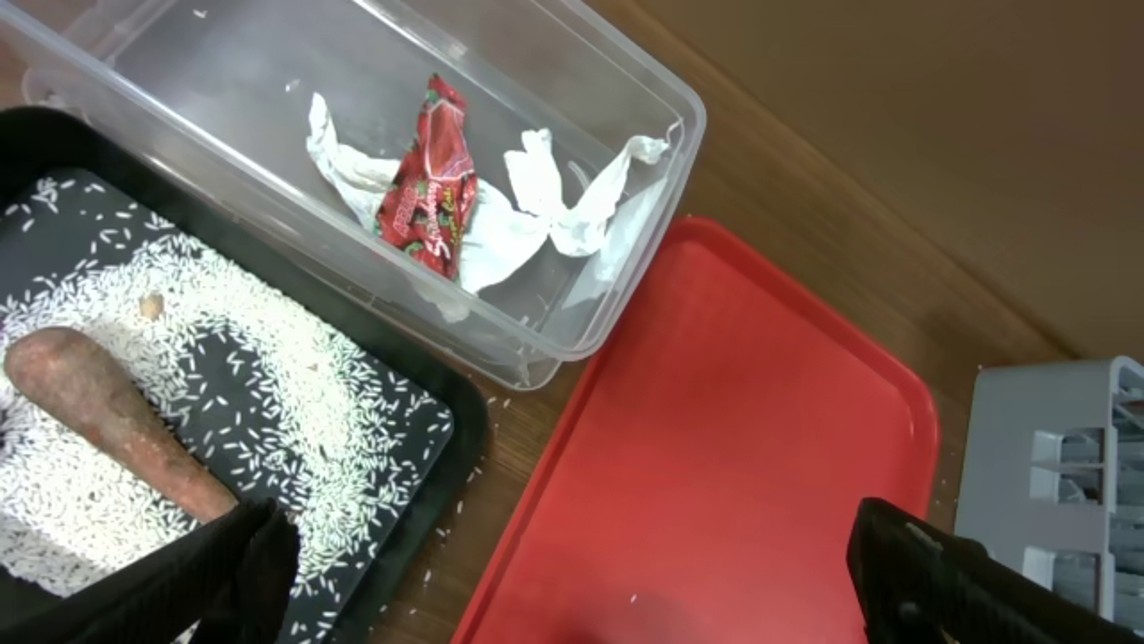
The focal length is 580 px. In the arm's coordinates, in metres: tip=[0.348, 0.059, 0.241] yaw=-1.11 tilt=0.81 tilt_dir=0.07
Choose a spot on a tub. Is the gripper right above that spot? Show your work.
Tub: at (608, 306)
Going straight down, the gripper lands at: (401, 497)
Gap right in the image ≈ 0.082 m
Gap up in the image ≈ 0.093 m
Image right, in the arm's axes = (cos(yaw), sin(yaw)) = (cos(-1.11), sin(-1.11)) = (0.445, -0.896)
Image up, in the arm's axes = (-sin(yaw), cos(yaw)) = (0.896, 0.445)
Move = gap right × image right + gap up × image up = 0.082 × (0.445, -0.896) + 0.093 × (0.896, 0.445) = (0.120, -0.032) m
New position = tip + move = (0.348, 0.059) + (0.120, -0.032) = (0.468, 0.027) m
Distance to move = √(0.120² + (-0.032)²) = 0.124 m
Lined up (within 0.02 m)? 0.124 ≥ 0.02, so no
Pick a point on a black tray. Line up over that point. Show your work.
Black tray: at (403, 430)
Going straight down, the gripper lands at: (401, 497)
Gap right in the image ≈ -0.002 m
Gap up in the image ≈ 0.037 m
Image right, in the arm's axes = (cos(yaw), sin(yaw)) = (cos(-1.11), sin(-1.11)) = (0.445, -0.896)
Image up, in the arm's axes = (-sin(yaw), cos(yaw)) = (0.896, 0.445)
Move = gap right × image right + gap up × image up = -0.002 × (0.445, -0.896) + 0.037 × (0.896, 0.445) = (0.032, 0.018) m
New position = tip + move = (0.348, 0.059) + (0.032, 0.018) = (0.380, 0.077) m
Distance to move = √(0.032² + 0.018²) = 0.037 m
Lined up already (within 0.02 m)? 0.037 ≥ 0.02, so no
